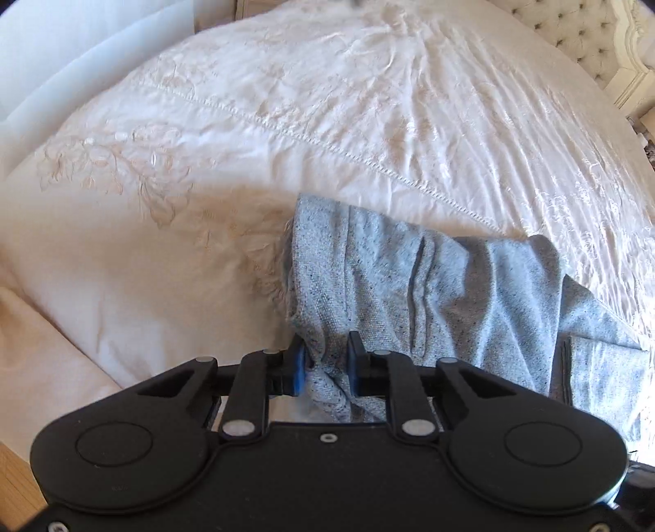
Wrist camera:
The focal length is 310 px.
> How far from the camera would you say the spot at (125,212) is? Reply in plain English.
About 20.7 centimetres from the camera.
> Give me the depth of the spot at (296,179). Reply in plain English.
Looks like 26.5 centimetres.
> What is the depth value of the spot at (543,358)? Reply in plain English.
The camera is 23.5 centimetres from the spot at (543,358).
